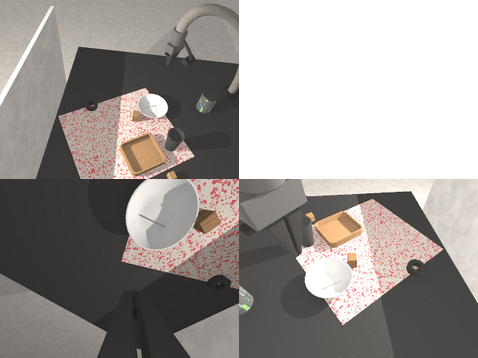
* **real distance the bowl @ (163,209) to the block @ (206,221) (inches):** 3.7
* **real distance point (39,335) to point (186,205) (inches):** 111.7
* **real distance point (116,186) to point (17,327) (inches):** 107.4
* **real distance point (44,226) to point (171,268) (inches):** 14.6
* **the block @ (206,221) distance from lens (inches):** 10.0
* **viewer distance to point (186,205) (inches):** 10.3
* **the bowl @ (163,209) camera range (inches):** 11.0
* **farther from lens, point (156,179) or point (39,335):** point (39,335)
